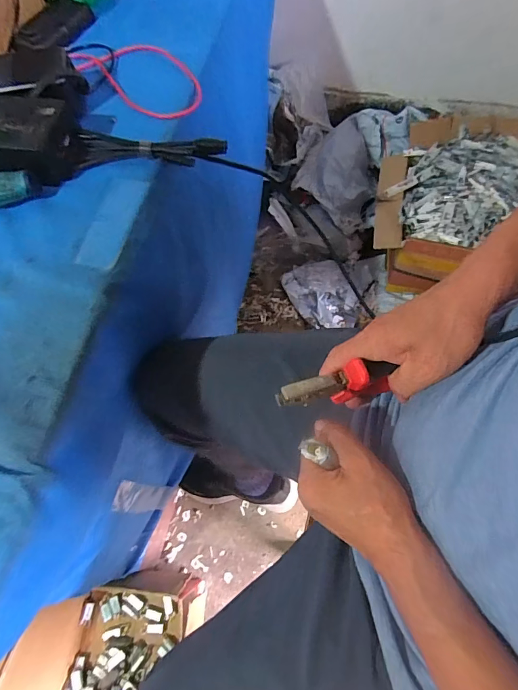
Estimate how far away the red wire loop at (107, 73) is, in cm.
50.0
